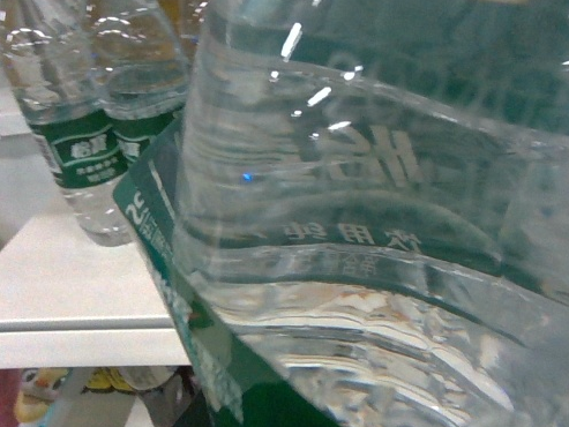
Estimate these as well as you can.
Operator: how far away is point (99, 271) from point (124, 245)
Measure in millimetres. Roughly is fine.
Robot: roughly 32 millimeters
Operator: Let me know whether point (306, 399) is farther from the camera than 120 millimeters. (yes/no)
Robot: no
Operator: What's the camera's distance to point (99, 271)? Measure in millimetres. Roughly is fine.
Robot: Roughly 377 millimeters.
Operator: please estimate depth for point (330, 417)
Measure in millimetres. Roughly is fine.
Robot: Around 61 millimeters.
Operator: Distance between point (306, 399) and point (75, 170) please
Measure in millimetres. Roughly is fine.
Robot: 337 millimeters
